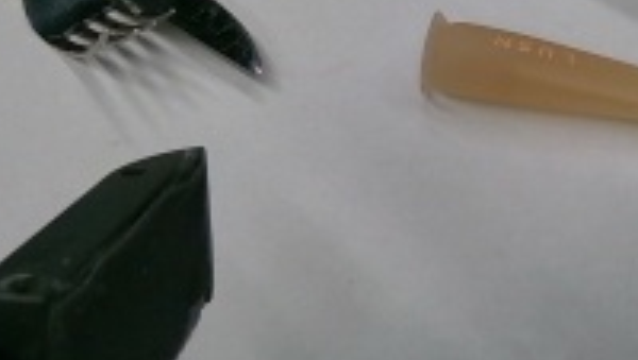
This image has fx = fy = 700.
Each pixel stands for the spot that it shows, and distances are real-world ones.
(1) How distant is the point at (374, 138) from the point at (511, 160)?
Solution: Straight line: 3.3 centimeters.
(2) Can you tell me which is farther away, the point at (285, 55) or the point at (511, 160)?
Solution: That would be the point at (285, 55).
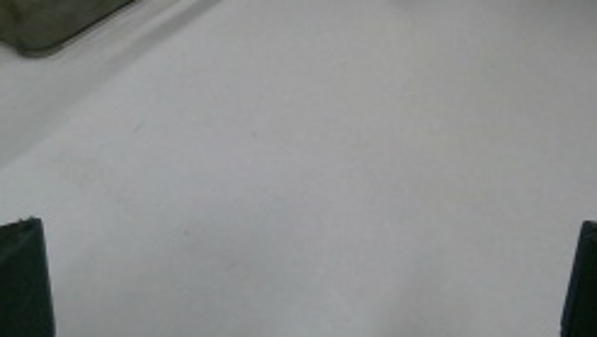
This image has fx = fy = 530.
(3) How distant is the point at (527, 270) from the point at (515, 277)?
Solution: Straight line: 0.6 centimeters.
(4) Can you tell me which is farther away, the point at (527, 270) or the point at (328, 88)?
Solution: That would be the point at (328, 88).
